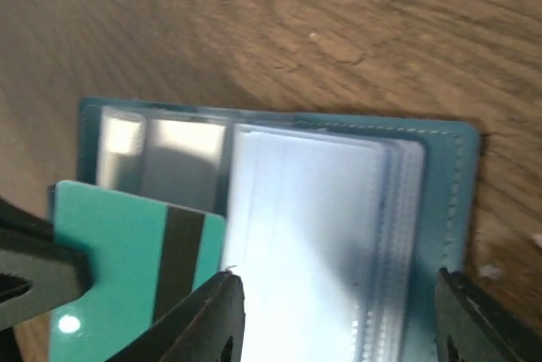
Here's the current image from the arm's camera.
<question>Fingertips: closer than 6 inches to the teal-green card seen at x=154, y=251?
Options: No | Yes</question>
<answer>Yes</answer>
